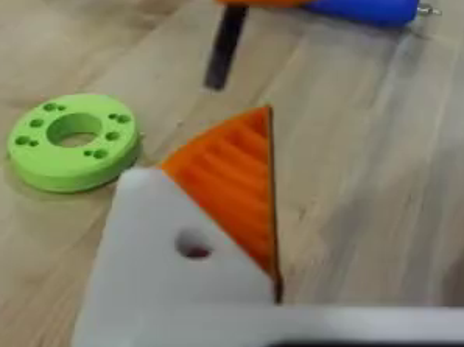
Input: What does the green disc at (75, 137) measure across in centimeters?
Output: About 8.4cm.
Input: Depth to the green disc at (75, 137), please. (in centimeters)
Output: About 42.3cm.
